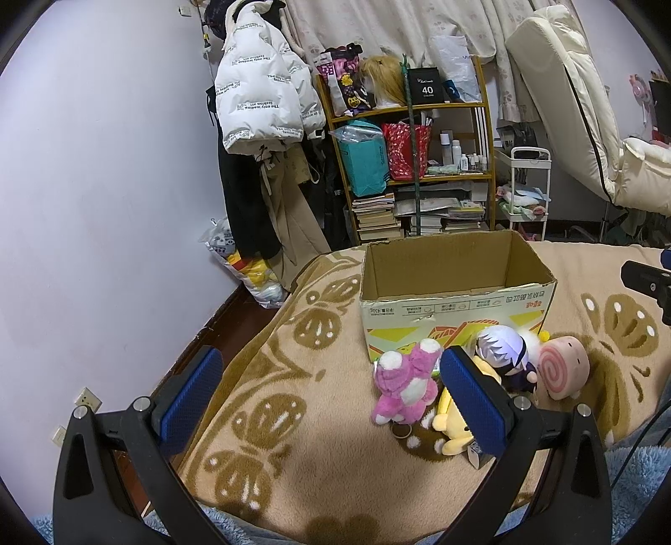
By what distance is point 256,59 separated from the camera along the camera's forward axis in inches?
24.56

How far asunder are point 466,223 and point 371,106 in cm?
69.3

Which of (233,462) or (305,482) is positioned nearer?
(305,482)

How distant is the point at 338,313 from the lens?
18.18 inches

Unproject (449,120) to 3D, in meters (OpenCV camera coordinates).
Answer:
(0.592, -0.775, 1.042)

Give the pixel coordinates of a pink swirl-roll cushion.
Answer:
(562, 367)

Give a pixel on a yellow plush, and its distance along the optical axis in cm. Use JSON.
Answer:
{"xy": [450, 422], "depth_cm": 21.5}

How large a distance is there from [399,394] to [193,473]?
298mm

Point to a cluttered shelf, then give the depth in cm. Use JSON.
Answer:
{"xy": [411, 159], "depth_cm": 97.1}

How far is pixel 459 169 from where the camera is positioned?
3.258 ft

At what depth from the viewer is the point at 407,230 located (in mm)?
1202

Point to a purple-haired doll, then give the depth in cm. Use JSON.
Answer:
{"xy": [503, 350], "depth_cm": 21.3}

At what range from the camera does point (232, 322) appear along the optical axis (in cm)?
124.6

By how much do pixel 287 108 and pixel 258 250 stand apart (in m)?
0.594

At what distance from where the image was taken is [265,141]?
788mm

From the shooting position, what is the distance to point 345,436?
0.261 meters

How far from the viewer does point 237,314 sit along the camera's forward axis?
127.8 cm

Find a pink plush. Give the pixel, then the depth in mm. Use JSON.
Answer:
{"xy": [402, 382], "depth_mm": 217}

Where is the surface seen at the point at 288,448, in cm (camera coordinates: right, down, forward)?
(-5.3, 21.4, 26.1)

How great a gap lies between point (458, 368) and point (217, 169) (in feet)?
4.298

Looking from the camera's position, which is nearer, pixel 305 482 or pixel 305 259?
pixel 305 482

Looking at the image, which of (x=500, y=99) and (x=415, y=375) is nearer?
(x=415, y=375)
